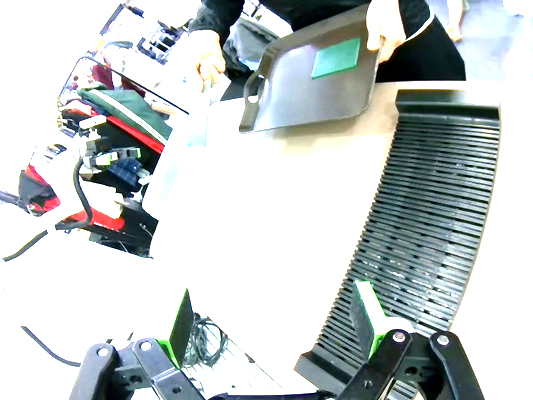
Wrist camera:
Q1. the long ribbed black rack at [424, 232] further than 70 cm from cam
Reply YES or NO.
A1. NO

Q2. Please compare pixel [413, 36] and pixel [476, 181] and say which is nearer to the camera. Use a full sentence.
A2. Of the two, pixel [413, 36] and pixel [476, 181], the one nearest the camera is pixel [476, 181].

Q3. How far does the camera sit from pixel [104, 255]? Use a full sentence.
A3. Relative to the camera, pixel [104, 255] sits at a depth of 204.4 cm.

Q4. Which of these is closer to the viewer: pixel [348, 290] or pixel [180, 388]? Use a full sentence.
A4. From the camera's viewpoint, the closer of pixel [348, 290] and pixel [180, 388] is pixel [180, 388].

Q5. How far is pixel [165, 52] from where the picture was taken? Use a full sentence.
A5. Pixel [165, 52] lies at roughly 630.3 cm from the camera.

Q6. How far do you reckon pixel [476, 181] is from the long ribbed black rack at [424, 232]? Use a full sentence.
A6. Between pixel [476, 181] and the long ribbed black rack at [424, 232], the distance is 10.3 cm.

